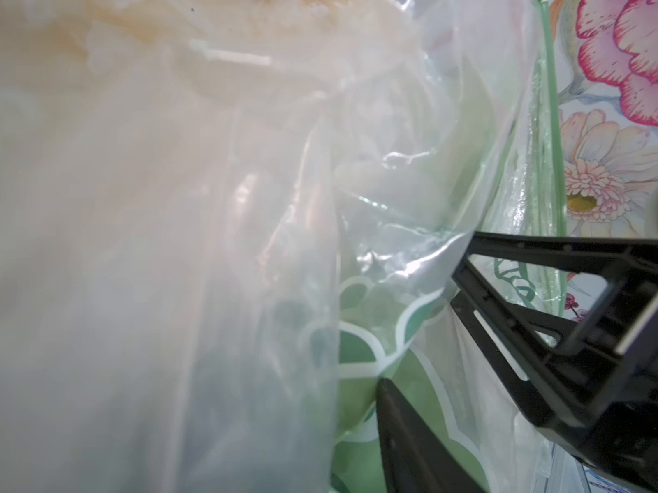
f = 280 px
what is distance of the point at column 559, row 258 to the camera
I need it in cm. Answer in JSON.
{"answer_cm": 12.4}
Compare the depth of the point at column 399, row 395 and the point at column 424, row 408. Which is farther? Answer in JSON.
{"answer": "point at column 424, row 408"}
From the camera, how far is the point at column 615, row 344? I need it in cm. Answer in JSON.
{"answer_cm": 10.3}
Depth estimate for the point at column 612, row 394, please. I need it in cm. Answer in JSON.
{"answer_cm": 9.6}
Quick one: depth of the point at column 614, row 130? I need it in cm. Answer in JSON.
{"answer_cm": 25.6}
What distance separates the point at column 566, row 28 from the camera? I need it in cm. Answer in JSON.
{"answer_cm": 24.3}
